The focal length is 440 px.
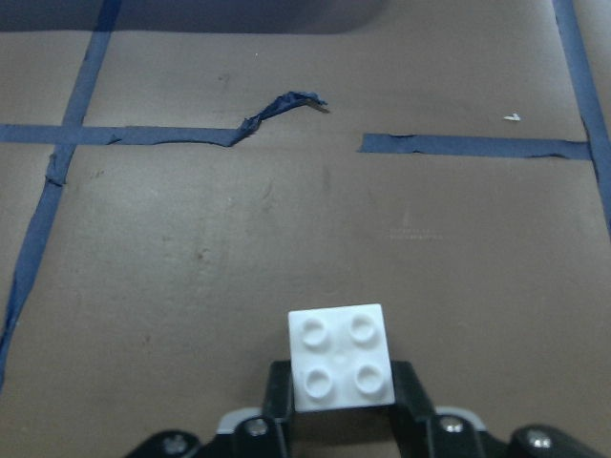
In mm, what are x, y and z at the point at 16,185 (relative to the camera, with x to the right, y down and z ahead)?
(-129, -19, 197)

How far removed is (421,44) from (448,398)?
0.547ft

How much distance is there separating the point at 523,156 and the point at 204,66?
157 mm

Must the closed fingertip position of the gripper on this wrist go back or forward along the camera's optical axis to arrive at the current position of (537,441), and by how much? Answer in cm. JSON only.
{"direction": "back", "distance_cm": 5.8}

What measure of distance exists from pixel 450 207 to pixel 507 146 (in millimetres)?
42

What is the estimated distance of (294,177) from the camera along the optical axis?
0.195 meters

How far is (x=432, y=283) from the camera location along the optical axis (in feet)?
0.571

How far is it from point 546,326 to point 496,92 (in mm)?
111

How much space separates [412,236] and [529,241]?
1.84 inches

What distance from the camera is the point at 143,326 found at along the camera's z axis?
6.71 inches

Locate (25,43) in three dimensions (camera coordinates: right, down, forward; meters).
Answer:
(-0.148, -0.098, 0.231)

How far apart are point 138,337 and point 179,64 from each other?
135 millimetres

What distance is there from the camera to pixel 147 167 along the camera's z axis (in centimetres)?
19.9

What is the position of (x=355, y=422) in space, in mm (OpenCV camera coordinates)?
(17, 67, 155)

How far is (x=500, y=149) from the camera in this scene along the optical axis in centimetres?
19.7

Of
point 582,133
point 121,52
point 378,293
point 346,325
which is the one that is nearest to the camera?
point 346,325

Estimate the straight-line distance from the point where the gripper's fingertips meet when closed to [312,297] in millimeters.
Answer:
35

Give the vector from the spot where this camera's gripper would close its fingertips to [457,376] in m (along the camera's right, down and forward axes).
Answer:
(0.042, -0.004, 0.000)

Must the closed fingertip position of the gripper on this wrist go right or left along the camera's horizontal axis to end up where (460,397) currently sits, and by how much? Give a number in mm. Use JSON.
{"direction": "right", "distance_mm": 42}

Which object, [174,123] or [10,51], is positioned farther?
[10,51]

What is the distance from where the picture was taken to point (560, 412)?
154mm

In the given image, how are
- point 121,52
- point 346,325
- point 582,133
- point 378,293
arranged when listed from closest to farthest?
1. point 346,325
2. point 378,293
3. point 582,133
4. point 121,52

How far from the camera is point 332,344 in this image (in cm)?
14.6

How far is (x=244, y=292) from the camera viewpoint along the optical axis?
17.5cm

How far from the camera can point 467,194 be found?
189 mm

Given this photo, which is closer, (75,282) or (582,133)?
(75,282)

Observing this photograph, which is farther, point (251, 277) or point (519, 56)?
point (519, 56)
